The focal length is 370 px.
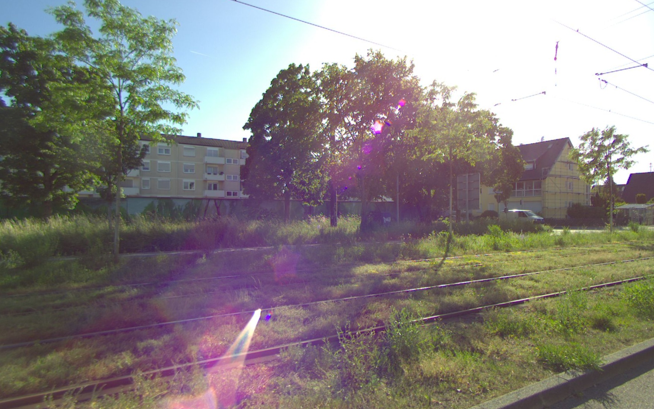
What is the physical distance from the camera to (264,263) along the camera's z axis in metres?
9.47

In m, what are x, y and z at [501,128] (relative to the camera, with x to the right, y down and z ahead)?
(18.46, -7.67, 38.58)

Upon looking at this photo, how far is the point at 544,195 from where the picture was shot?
163ft

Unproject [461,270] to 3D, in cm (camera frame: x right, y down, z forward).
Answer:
(317, 151, 864)

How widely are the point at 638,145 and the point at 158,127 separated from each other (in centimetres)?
2432

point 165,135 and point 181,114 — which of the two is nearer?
point 181,114

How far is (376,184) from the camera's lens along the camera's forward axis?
899 inches

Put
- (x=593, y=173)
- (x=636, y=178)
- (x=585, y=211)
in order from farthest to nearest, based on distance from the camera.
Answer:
1. (x=636, y=178)
2. (x=585, y=211)
3. (x=593, y=173)

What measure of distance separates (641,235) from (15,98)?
35.7 m

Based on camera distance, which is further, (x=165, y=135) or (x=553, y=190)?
(x=553, y=190)

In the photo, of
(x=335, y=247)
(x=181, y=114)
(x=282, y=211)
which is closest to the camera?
(x=181, y=114)

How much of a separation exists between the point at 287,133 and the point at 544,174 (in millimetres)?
38320

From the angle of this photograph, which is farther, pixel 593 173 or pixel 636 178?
pixel 636 178

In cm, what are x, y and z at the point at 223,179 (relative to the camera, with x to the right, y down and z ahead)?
(-1845, -429, 6577)

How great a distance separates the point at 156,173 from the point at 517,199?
187 feet

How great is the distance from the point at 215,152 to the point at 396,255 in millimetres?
60443

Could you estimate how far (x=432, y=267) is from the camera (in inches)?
354

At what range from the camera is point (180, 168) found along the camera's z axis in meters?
63.6

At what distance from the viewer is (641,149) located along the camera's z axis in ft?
66.4

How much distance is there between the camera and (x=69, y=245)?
1386cm

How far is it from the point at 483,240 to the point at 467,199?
43.7 feet

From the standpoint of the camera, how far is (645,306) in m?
5.42

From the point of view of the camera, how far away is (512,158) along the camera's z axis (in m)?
36.8
